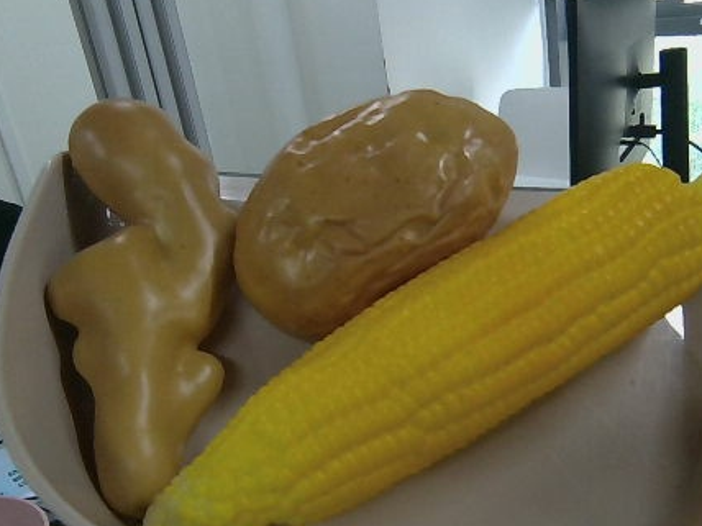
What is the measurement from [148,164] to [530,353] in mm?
106

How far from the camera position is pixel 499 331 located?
172mm

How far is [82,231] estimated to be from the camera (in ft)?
0.669

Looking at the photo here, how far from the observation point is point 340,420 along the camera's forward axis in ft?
0.532

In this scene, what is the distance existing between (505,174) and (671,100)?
1.112 metres

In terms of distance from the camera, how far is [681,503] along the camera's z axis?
17.6 centimetres

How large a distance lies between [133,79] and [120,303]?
1.237ft

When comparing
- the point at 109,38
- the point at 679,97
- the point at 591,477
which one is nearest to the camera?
the point at 591,477

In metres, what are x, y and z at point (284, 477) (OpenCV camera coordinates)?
(-0.014, 0.045, 0.157)

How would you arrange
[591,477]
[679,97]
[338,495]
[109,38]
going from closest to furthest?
[338,495] → [591,477] → [109,38] → [679,97]

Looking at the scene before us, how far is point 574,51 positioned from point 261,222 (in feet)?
2.847

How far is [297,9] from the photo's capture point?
2536 millimetres

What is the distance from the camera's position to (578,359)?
181 mm

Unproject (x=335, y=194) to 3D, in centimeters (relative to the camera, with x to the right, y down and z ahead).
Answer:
(-0.4, -1.7, 18.6)

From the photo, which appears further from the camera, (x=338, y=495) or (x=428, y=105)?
(x=428, y=105)

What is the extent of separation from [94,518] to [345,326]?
6.7 centimetres

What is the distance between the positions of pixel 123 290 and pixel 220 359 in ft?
0.099

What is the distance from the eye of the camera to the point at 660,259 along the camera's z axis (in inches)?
7.37

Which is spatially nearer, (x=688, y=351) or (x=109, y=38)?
(x=688, y=351)

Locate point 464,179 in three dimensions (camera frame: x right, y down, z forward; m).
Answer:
(0.028, -0.021, 0.187)

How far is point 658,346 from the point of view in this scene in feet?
0.665

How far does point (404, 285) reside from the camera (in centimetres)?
18.4
